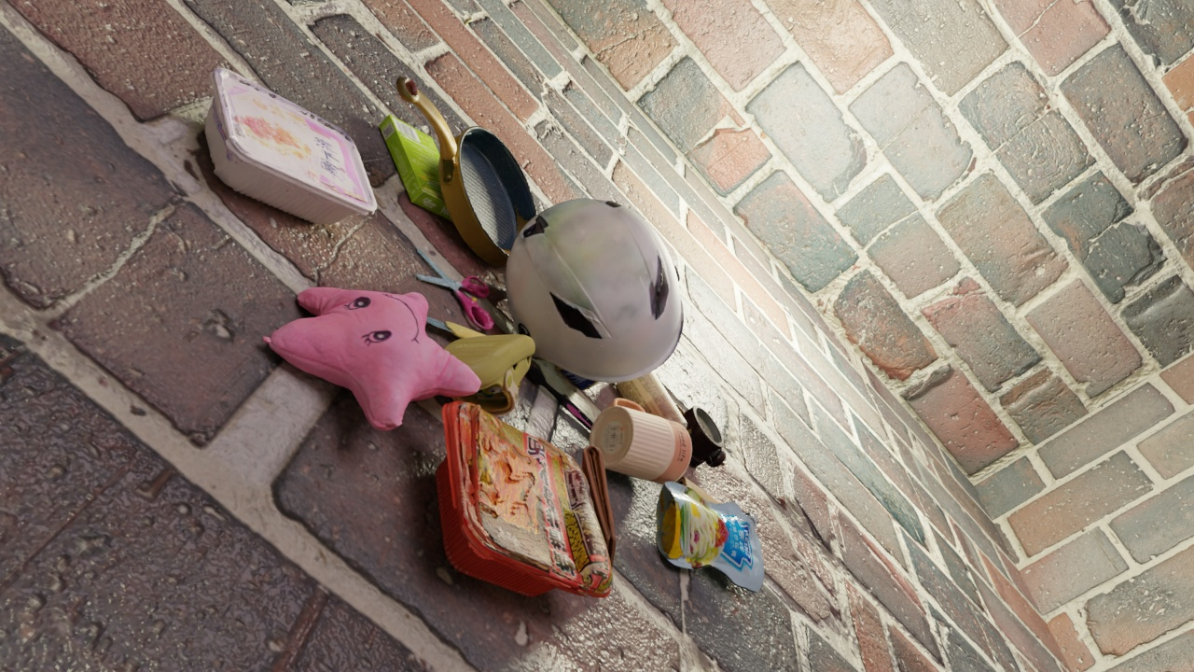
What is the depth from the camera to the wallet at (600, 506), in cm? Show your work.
Edge pixels: (583, 449), (614, 556)
Physical size across the line of sight ≈ 11.5 cm
Apparent size = √((614 - 583)² + (556 - 449)²) = 111 px
Focal length ≈ 860 px
Distance = focal length × physical size / apparent size = 860 × 11.5 / 111 = 89.1 cm
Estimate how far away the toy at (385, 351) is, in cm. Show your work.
Edge pixels: (308, 287), (455, 396)
Physical size across the line of sight ≈ 16.2 cm
Apparent size = √((455 - 308)² + (396 - 287)²) = 183 px
Distance = focal length × physical size / apparent size = 860 × 16.2 / 183 = 76.1 cm
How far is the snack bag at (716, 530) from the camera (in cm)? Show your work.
Edge pixels: (656, 520), (762, 555)
Physical size across the line of sight ≈ 14.2 cm
Apparent size = √((762 - 656)² + (555 - 520)²) = 112 px
Distance = focal length × physical size / apparent size = 860 × 14.2 / 112 = 109.0 cm
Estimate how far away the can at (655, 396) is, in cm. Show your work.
Edge pixels: (616, 383), (685, 425)
Physical size across the line of sight ≈ 11.7 cm
Apparent size = √((685 - 616)² + (425 - 383)²) = 81 px
Distance = focal length × physical size / apparent size = 860 × 11.7 / 81 = 124.2 cm
